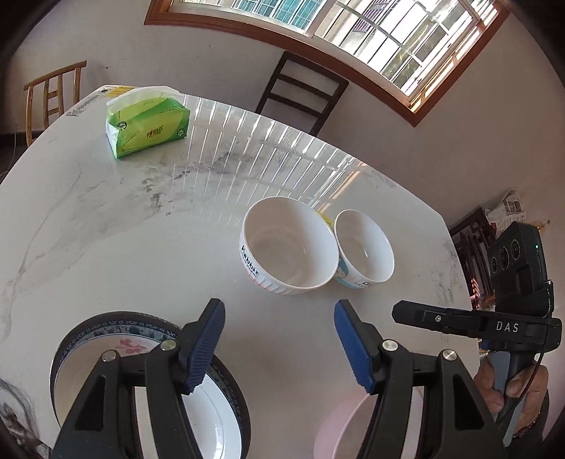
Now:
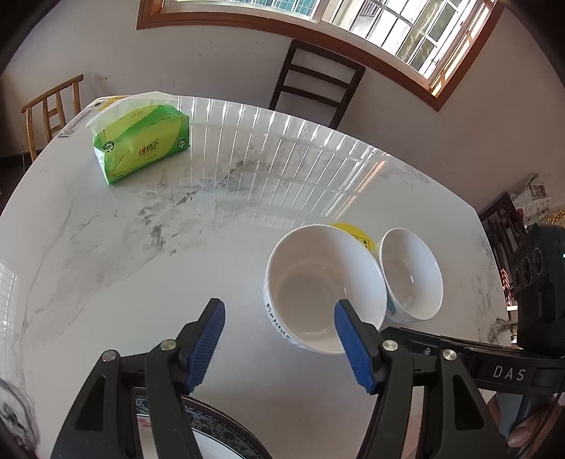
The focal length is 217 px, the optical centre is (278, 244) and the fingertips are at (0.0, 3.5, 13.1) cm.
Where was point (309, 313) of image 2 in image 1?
[275, 267]
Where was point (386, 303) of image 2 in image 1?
[337, 263]
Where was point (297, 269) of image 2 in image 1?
[265, 232]
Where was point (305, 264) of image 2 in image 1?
[272, 228]
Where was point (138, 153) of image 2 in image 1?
[146, 134]
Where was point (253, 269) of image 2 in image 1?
[231, 233]
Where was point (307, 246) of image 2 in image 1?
[273, 214]
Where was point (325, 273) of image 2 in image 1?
[288, 236]
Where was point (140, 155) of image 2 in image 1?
[147, 136]
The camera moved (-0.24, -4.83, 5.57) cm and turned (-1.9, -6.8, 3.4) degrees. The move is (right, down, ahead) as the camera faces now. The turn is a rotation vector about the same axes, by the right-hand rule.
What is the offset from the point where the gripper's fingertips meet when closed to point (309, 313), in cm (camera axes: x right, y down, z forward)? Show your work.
In image 1: (275, 267)
Lens distortion: small
With the camera's turn undone = (275, 267) rotated by (1.9, 6.8, -3.4) degrees = (302, 259)
Parallax in y = 259 - 313 = -54 px
Pixels from centre = 259 - 244 = 15 px
Depth = (focal length * move down - pixels from centre * move ahead) / parallax = (217 * (-4.83) - 15 * 5.57) / (-54) = (-1048.11 - 83.55) / (-54) = -1131.66 / (-54) = 21.0 cm
Right of the camera ≈ 3.1 cm
Down from the camera ≈ 6.9 cm
From the fingertips = (right, down, depth) - fingertips = (3.1, 6.9, 21.0) - (0.0, 3.5, 13.1) = (3.1, 3.4, 7.9) cm
Between the fingers? no
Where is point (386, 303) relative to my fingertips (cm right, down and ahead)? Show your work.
In image 1: (337, 263)
Lens distortion: too large to triangulate
Depth ≈ 17.4 cm
Right of the camera ≈ 9.7 cm
Down from the camera ≈ 5.4 cm
From the fingertips = (right, down, depth) - fingertips = (9.7, 5.4, 17.4) - (0.0, 3.5, 13.1) = (9.7, 1.9, 4.3) cm
Between the fingers? no
